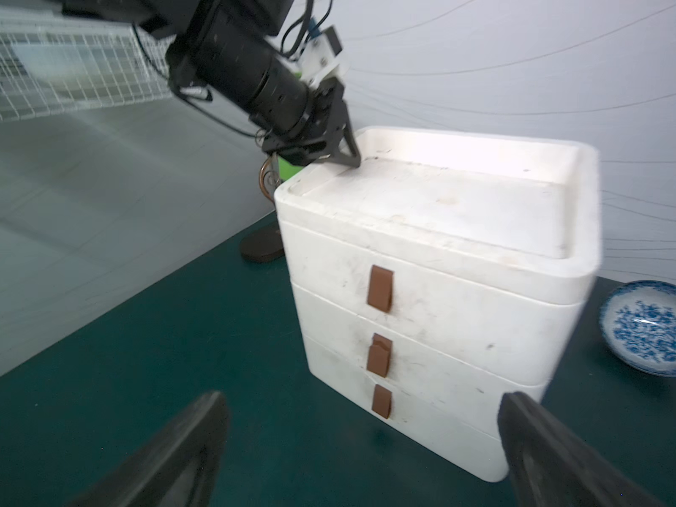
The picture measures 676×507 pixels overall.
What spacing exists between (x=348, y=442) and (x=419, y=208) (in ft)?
0.888

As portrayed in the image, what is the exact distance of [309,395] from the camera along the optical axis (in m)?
0.397

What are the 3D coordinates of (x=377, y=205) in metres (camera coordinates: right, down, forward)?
(0.041, -0.045, 0.284)

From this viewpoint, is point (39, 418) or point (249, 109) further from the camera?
point (39, 418)

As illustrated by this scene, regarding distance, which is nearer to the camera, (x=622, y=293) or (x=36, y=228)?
(x=622, y=293)

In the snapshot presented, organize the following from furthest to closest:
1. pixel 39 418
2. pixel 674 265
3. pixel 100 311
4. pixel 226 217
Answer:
pixel 226 217 > pixel 100 311 > pixel 674 265 > pixel 39 418

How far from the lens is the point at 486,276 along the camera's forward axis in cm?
19.3

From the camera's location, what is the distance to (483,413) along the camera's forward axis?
251mm

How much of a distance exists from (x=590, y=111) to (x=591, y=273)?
45.8 centimetres

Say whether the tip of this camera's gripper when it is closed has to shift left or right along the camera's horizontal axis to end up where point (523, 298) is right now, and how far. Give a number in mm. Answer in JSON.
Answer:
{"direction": "right", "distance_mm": 118}

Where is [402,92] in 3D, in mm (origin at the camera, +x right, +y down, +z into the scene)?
(137, -318, 591)

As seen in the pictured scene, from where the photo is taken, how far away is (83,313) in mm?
564

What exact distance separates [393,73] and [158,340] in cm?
64.9

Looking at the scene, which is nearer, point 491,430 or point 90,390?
point 491,430

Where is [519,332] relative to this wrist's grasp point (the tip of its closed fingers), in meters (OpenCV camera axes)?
(0.123, 0.002, 0.099)

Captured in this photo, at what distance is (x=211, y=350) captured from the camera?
47.4 cm

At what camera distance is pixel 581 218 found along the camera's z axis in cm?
19.8

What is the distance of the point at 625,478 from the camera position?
0.192 ft

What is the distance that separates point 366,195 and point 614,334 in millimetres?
424

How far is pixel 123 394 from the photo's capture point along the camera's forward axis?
42.0 cm

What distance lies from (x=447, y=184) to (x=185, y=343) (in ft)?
1.530

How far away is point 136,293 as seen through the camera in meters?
0.629

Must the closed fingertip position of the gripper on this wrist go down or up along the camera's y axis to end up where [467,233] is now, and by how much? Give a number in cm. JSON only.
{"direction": "up", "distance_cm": 6.6}

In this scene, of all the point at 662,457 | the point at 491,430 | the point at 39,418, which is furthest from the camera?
the point at 39,418

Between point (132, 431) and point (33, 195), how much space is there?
0.383 m

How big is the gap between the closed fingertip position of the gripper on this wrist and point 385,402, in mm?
263

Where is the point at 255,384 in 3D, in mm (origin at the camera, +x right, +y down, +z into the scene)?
(-117, 175, 418)
